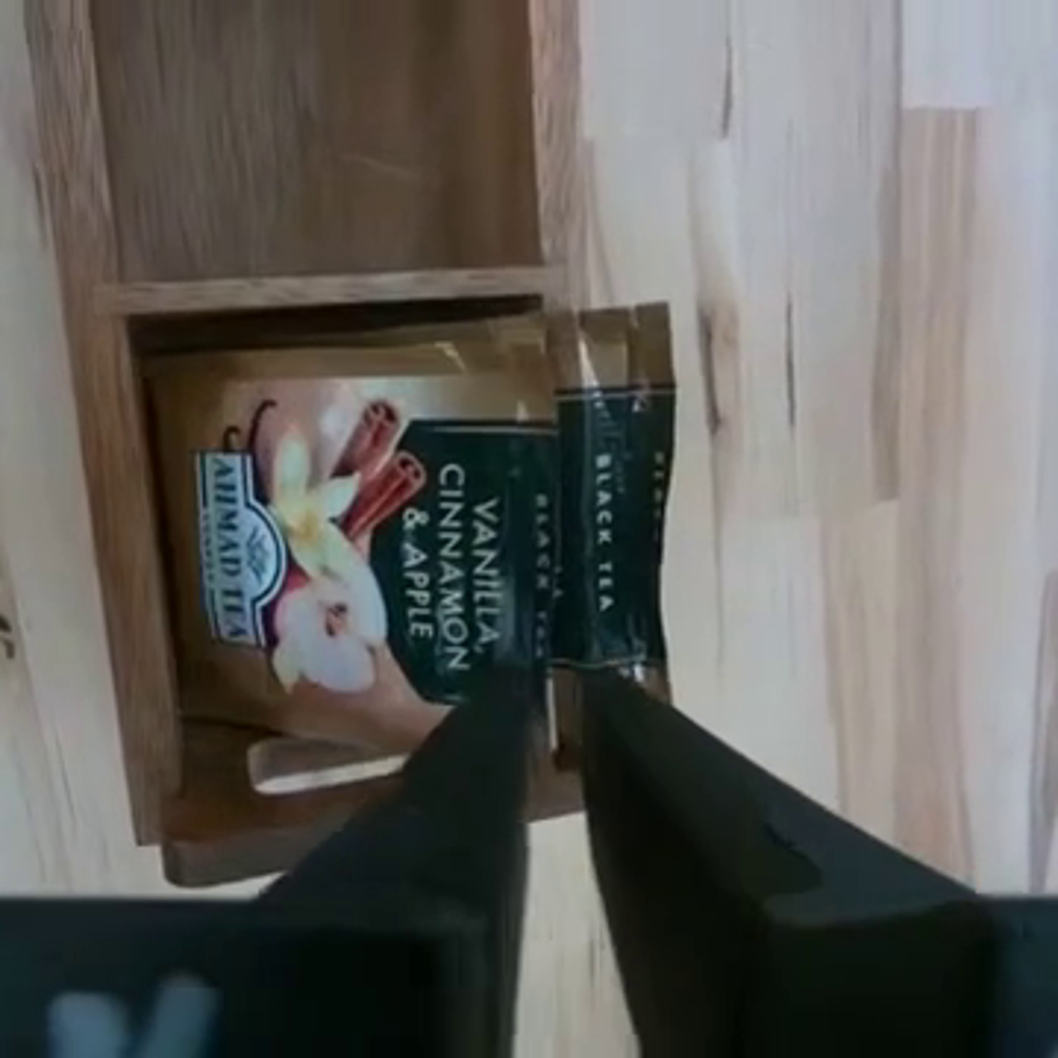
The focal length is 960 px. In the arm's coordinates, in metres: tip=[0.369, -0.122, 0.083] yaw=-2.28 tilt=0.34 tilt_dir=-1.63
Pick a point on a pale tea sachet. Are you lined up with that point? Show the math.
Pale tea sachet: pixel (357, 559)
Where the gripper would land: (472, 624)
Error right in the picture: about -0.015 m
Error up in the picture: about 0.008 m
Picture right, in the arm's axes = (cos(yaw), sin(yaw)) = (cos(-2.28), sin(-2.28)) = (-0.651, -0.759)
Picture up, in the arm's axes = (-sin(yaw), cos(yaw)) = (0.759, -0.651)
Move = error right * picture right + error up * picture up = -0.015 * (-0.651, -0.759) + 0.008 * (0.759, -0.651) = (0.016, 0.006) m
Goal = tip + move = (0.369, -0.122) + (0.016, 0.006) = (0.385, -0.116) m
Distance to move = sqrt(0.016^2 + 0.006^2) = 0.017 m
Lined up (within 0.02 m)? 0.017 < 0.02, so yes
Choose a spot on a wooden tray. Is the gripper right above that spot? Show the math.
Wooden tray: pixel (121, 501)
Where the gripper would land: (472, 624)
Error right in the picture: about -0.048 m
Error up in the picture: about 0.018 m
Picture right, in the arm's axes = (cos(yaw), sin(yaw)) = (cos(-2.28), sin(-2.28)) = (-0.651, -0.759)
Picture up, in the arm's axes = (-sin(yaw), cos(yaw)) = (0.759, -0.651)
Move = error right * picture right + error up * picture up = -0.048 * (-0.651, -0.759) + 0.018 * (0.759, -0.651) = (0.045, 0.025) m
Goal = tip + move = (0.369, -0.122) + (0.045, 0.025) = (0.414, -0.097) m
Distance to move = sqrt(0.045^2 + 0.025^2) = 0.051 m
Lined up (within 0.02 m)? 0.051 >= 0.02, so no
